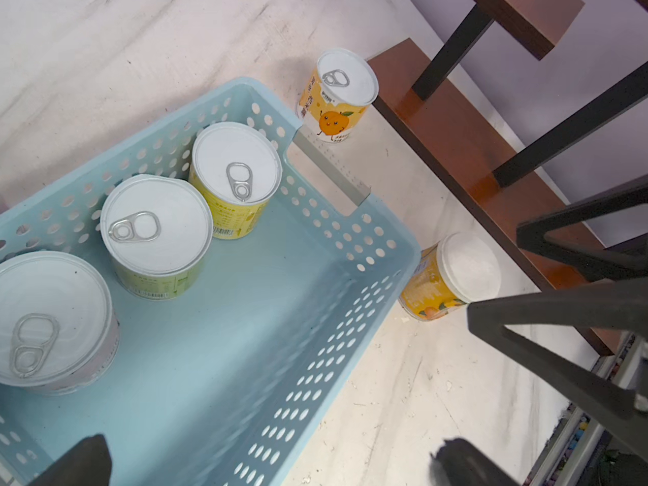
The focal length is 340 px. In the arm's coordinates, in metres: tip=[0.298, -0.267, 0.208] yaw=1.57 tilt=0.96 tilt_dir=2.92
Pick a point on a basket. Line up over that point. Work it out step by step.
Basket: at (220, 354)
Going straight down, the gripper lands at: (201, 449)
Error right in the image: about 0.009 m
Error up in the image: about 0.066 m
Image right, in the arm's axes = (cos(yaw), sin(yaw)) = (cos(1.57), sin(1.57)) = (0.001, 1.000)
Image up, in the arm's axes = (-sin(yaw), cos(yaw)) = (-1.000, 0.001)
Move = error right * image right + error up * image up = 0.009 * (0.001, 1.000) + 0.066 * (-1.000, 0.001) = (-0.066, 0.009) m
New position = tip + move = (0.298, -0.267) + (-0.066, 0.009) = (0.232, -0.258) m
Distance to move = sqrt((-0.066)^2 + 0.009^2) = 0.067 m
Already lined up (within 0.02 m)? 0.067 >= 0.02, so no
